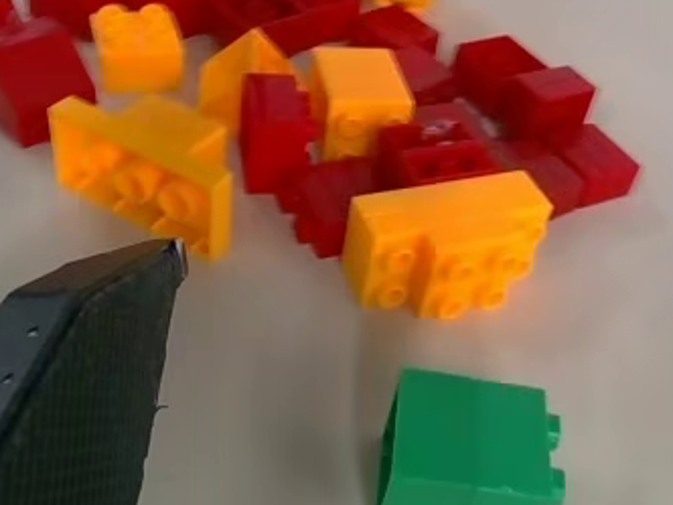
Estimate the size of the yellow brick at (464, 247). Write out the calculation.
True size ~ 6.4 cm
Edge pixels: (343, 267), (543, 235)
Apparent size = sqrt((543 - 343)**2 + (267 - 235)**2) = 203 px
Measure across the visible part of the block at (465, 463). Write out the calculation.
True size ~ 4.3 cm
Edge pixels: (382, 454), (563, 475)
Apparent size = sqrt((563 - 382)**2 + (475 - 454)**2) = 182 px
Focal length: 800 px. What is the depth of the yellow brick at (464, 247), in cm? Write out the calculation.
Depth = focal length * true size / apparent size = 800 * 6.4 / 203 = 25.2 cm
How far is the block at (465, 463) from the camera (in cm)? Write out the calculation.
Depth = focal length * true size / apparent size = 800 * 4.3 / 182 = 18.9 cm
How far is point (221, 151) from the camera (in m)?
0.254
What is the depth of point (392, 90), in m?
0.290
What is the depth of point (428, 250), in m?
0.233
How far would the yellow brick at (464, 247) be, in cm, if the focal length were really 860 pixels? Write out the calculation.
Depth = focal length * true size / apparent size = 860 * 6.4 / 203 = 27.1 cm
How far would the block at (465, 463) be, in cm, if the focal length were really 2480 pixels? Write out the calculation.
Depth = focal length * true size / apparent size = 2480 * 4.3 / 182 = 58.6 cm
